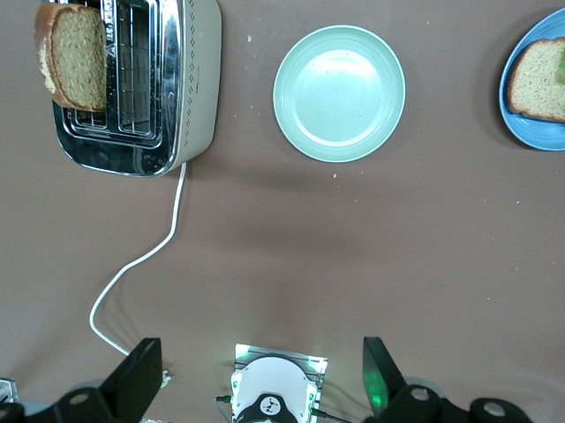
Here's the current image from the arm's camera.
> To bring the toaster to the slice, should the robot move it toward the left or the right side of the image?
left
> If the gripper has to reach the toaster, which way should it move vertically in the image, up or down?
up
